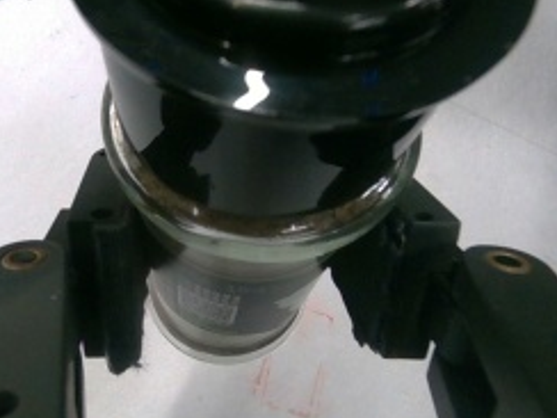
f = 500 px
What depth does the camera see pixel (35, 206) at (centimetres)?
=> ~21 cm
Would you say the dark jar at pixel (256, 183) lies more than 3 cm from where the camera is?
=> yes
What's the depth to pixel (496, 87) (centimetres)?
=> ~31 cm
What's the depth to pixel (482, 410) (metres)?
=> ~0.07 m
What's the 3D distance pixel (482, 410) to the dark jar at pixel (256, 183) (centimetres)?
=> ~5 cm
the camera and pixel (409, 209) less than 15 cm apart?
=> yes
